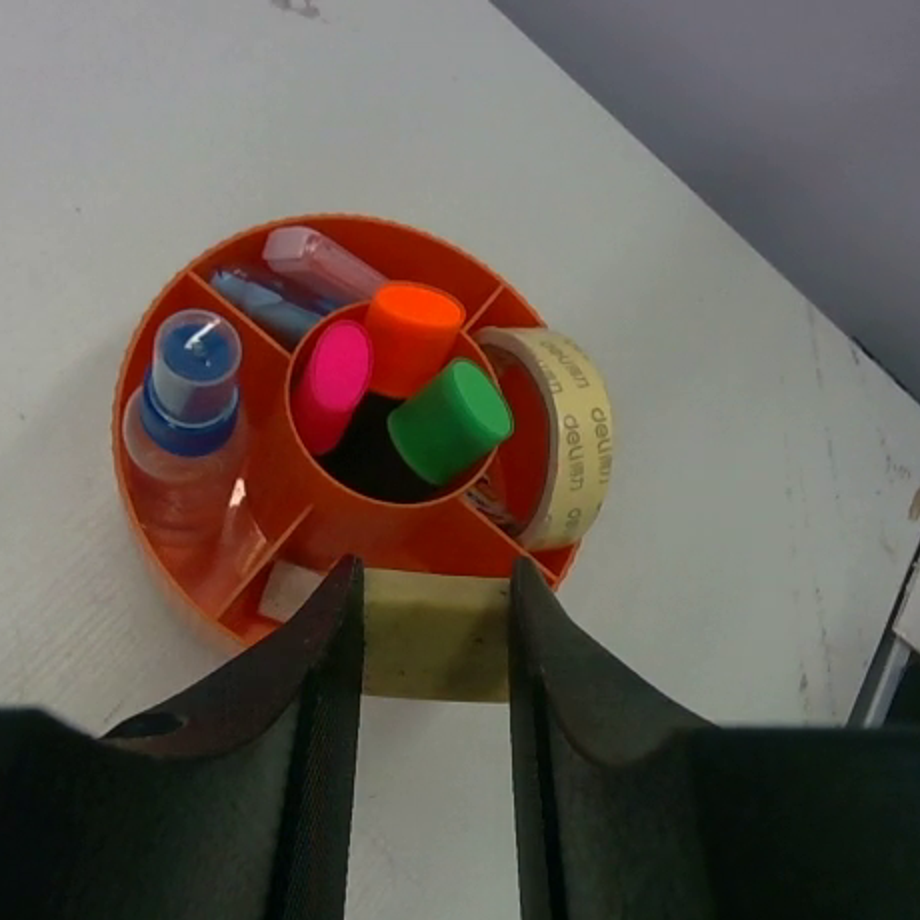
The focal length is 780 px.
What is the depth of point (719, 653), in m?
0.373
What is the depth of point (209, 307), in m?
0.231
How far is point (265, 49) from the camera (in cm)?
37.5
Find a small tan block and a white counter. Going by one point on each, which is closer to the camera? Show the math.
Small tan block: pixel (435, 657), depth ≈ 14.1 cm
White counter: pixel (27, 161), depth ≈ 31.6 cm
Comparison: 14.1 < 31.6
Answer: small tan block
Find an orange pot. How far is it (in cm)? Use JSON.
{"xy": [351, 225], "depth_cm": 25.4}
